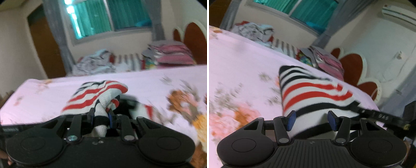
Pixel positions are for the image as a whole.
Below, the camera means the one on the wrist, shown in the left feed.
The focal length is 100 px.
Question: how far past the sheet at x=52, y=90 is the spot at pixel x=96, y=45, depth-wise
Answer: 1.203 meters

Question: Which one is deeper in the image, the spot at pixel x=157, y=56 or the spot at pixel x=165, y=79?
Answer: The spot at pixel x=157, y=56

Question: How far back from the lens is the spot at pixel x=86, y=17?
Answer: 1.568 meters

